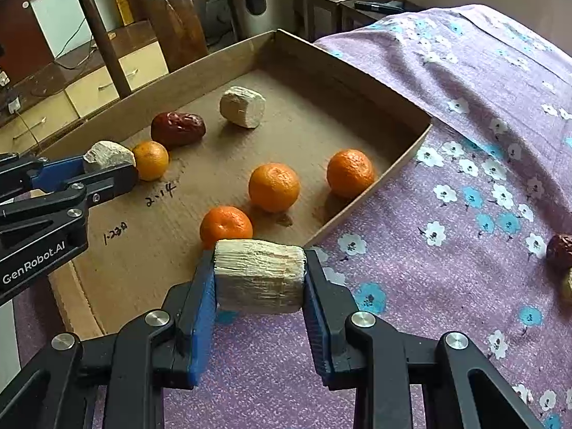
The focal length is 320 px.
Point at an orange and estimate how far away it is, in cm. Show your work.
Location: (221, 221)
Edges: (199, 231), (248, 218)
Size in pixels = sqrt((248 - 199)^2 + (231 - 218)^2) = 51 px
Physical size: about 3.3 cm
Distance = focal length * physical size / size in pixels = 320 * 3.3 / 51 = 20.7 cm
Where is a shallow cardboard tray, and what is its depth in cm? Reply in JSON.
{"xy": [324, 107], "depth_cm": 29.5}
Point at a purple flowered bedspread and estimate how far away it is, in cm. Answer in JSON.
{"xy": [522, 158], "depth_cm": 22.1}
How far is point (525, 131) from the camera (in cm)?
25.6
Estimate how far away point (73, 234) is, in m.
0.12
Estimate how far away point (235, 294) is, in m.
0.11
